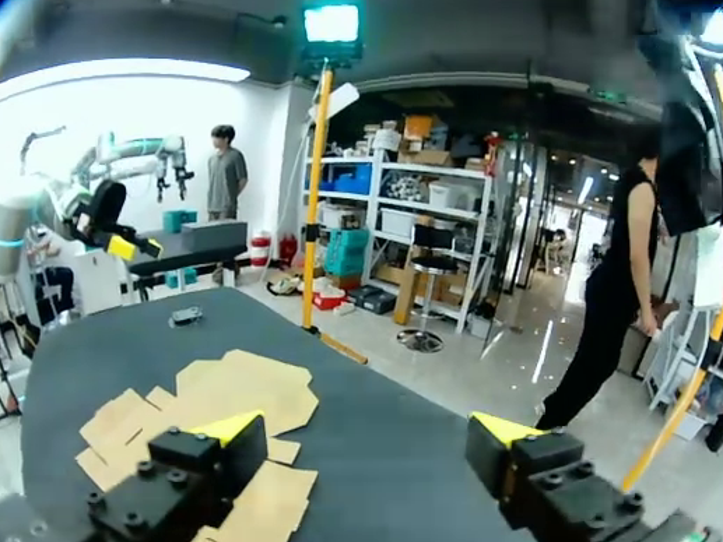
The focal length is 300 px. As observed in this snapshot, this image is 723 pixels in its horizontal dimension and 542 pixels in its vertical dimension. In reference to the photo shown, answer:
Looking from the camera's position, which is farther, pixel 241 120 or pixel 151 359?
pixel 241 120

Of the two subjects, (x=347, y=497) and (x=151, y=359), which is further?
(x=151, y=359)

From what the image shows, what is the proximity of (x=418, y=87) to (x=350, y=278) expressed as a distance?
7.830 ft

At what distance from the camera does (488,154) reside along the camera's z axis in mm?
2118

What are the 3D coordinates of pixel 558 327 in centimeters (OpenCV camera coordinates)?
(238.3, 61.7, 291.1)

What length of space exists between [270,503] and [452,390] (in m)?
1.67

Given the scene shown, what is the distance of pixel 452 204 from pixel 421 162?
475 mm

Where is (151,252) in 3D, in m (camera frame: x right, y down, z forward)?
(-0.352, -0.043, 0.402)

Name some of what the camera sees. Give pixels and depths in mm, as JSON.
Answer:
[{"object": "blank", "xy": [231, 393], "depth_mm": 430}]

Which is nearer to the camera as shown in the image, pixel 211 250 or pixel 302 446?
pixel 302 446

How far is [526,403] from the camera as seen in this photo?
156.4 cm

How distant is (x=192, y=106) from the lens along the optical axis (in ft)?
8.38

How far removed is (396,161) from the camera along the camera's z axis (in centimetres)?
288.3

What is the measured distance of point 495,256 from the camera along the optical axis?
2.61 meters

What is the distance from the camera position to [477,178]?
222.0 centimetres

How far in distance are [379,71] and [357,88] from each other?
0.47 metres

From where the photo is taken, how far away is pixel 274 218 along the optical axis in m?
3.69

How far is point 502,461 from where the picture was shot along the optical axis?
0.244 feet
